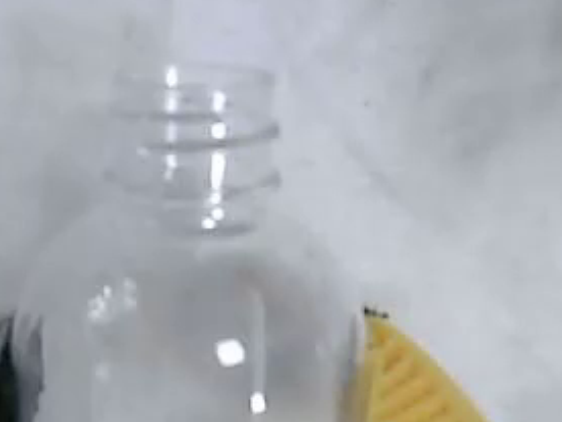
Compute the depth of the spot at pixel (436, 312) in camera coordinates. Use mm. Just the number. 135
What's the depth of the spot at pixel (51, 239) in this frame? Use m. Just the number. 0.130
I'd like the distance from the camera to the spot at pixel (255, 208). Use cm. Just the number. 13.7
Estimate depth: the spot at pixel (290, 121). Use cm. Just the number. 12.6
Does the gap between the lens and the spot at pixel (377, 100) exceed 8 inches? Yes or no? No.
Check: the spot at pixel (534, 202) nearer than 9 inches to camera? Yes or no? Yes.
